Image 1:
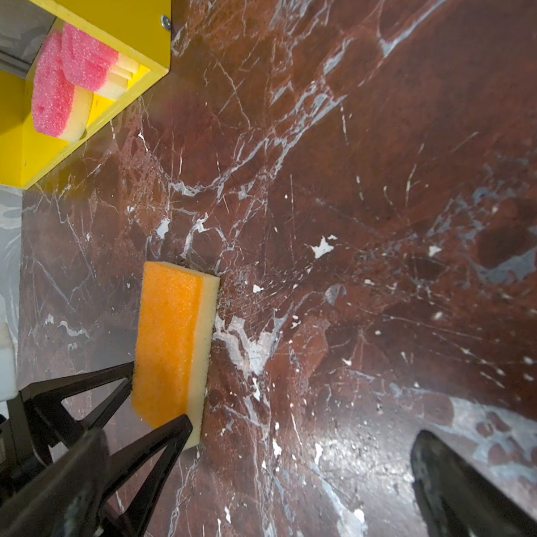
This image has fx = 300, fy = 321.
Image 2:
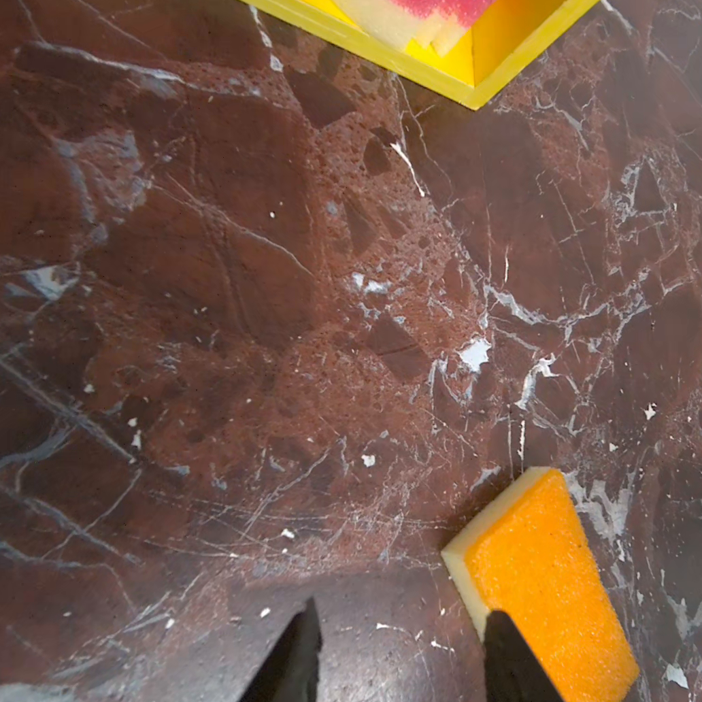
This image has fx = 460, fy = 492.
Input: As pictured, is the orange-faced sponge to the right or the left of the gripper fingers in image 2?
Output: Right.
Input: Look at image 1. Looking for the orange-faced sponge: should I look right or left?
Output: Left.
